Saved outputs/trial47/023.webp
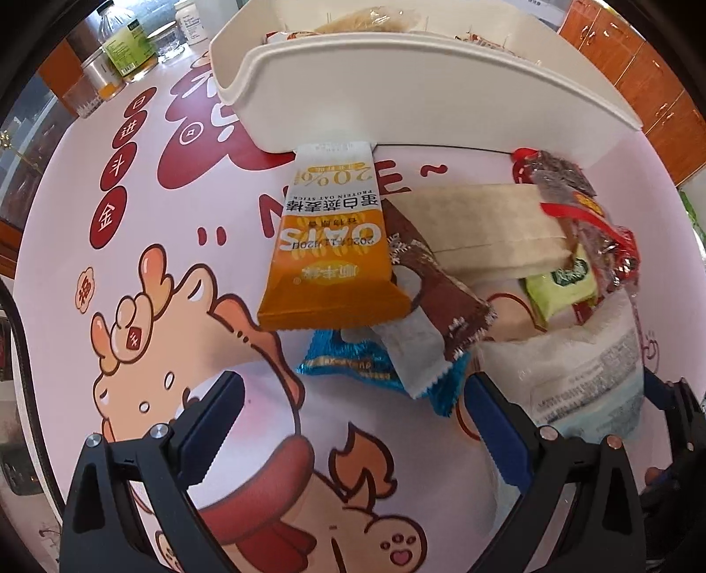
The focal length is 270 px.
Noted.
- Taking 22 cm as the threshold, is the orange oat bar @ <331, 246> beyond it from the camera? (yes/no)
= No.
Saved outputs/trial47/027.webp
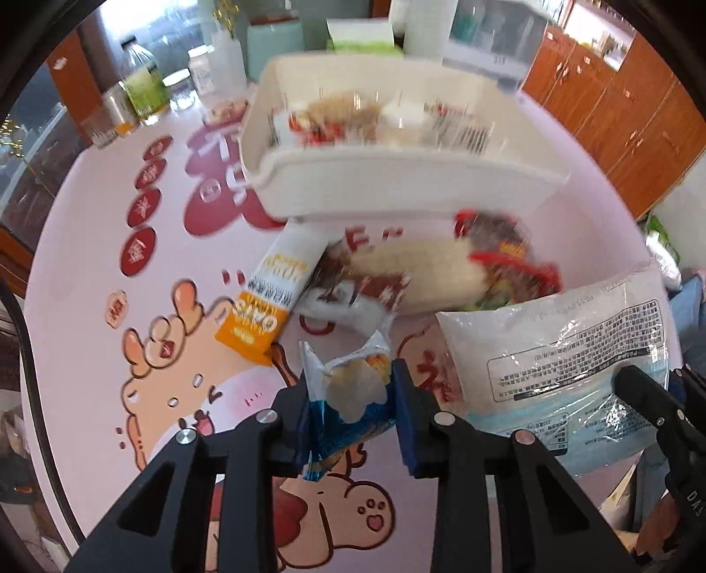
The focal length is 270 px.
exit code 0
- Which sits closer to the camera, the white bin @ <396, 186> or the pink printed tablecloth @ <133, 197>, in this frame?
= white bin
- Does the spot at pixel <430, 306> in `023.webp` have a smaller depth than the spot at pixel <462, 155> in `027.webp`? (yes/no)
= Yes.
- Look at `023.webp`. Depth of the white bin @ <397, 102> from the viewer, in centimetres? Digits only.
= 11.5
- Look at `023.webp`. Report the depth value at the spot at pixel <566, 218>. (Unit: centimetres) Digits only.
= 11.6
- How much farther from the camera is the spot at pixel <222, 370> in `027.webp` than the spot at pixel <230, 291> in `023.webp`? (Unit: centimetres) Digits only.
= 4.7
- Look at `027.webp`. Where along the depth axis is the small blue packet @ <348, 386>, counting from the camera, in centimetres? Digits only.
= 9.4
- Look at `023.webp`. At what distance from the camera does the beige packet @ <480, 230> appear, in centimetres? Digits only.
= 12.1
